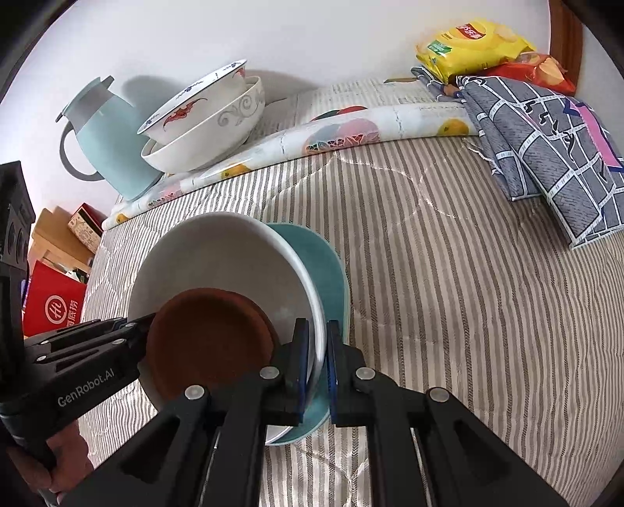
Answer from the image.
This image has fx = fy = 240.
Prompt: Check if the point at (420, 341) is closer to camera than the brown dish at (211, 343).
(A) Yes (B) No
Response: B

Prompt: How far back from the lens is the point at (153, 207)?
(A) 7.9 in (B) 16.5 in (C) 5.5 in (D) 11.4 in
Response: D

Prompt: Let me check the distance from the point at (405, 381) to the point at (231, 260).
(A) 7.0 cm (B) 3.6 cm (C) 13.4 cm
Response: C

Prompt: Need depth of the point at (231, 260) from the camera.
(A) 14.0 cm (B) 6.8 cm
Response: A

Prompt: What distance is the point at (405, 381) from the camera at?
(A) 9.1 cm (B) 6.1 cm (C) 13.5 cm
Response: C

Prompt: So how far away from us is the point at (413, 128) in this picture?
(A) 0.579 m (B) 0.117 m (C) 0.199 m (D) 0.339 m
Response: C

